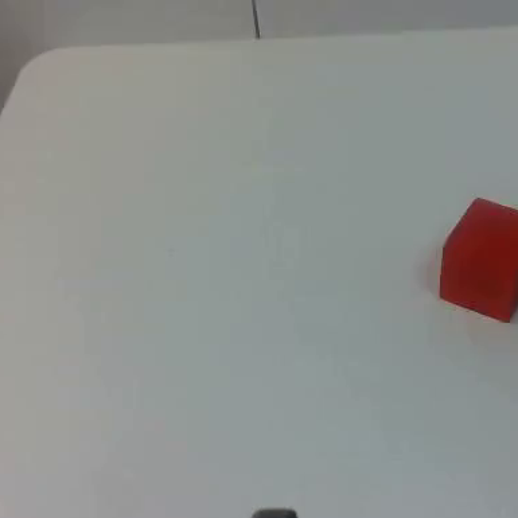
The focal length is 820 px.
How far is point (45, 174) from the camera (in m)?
0.647
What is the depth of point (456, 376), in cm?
49.6
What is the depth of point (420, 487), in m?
0.448
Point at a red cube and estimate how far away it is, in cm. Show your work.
Pixel: (493, 260)
Opposite edges: (473, 310), (508, 206)
Span in the image = sqrt((508 - 473)**2 + (310 - 206)**2) = 110 px
Actual span ~ 6.9 cm
Depth = focal length * actual span / span in the image = 820 * 6.9 / 110 = 51.4 cm
